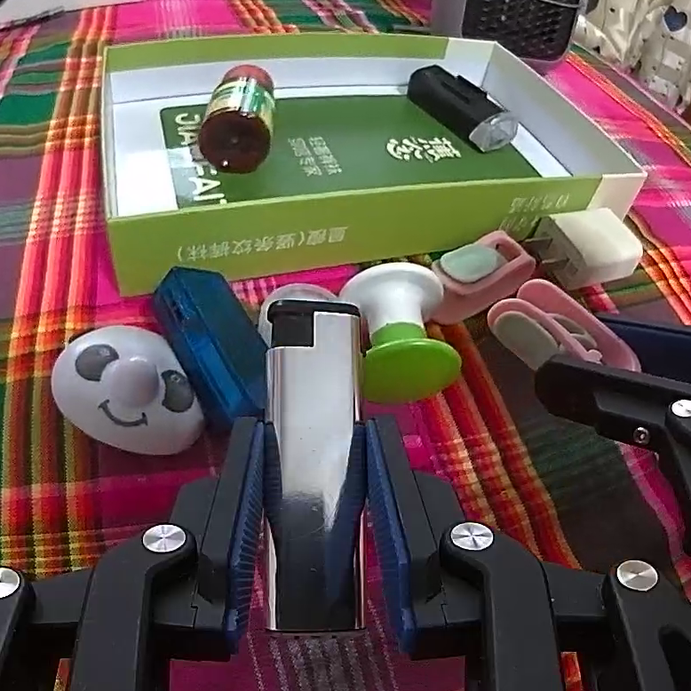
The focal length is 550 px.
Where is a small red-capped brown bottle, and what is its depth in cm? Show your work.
Location: (234, 138)
Edge pixels: (205, 114), (273, 122)
Size in pixels = √((273 − 205)² + (122 − 114)²) = 68 px
Actual size ≈ 2.9 cm
Depth = focal length × actual size ÷ size in pixels = 550 × 2.9 ÷ 68 = 23.5 cm
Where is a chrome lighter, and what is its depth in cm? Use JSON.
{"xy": [313, 567], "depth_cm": 10.4}
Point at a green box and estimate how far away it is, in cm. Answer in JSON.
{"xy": [436, 194], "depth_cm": 19.1}
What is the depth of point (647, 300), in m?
0.214
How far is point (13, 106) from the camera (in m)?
0.267
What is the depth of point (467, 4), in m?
0.326
